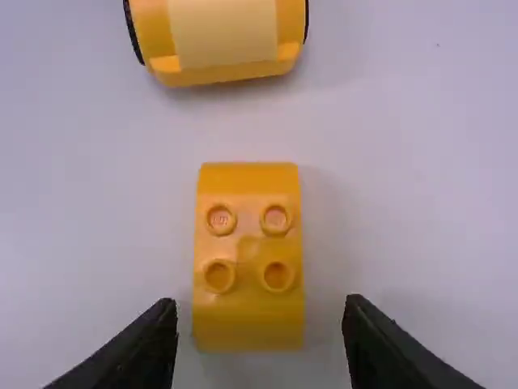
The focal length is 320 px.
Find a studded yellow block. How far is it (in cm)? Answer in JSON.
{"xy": [248, 275], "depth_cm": 8.5}
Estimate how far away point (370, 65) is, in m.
0.13
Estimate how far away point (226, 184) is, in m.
0.09
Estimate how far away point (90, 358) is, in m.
0.06
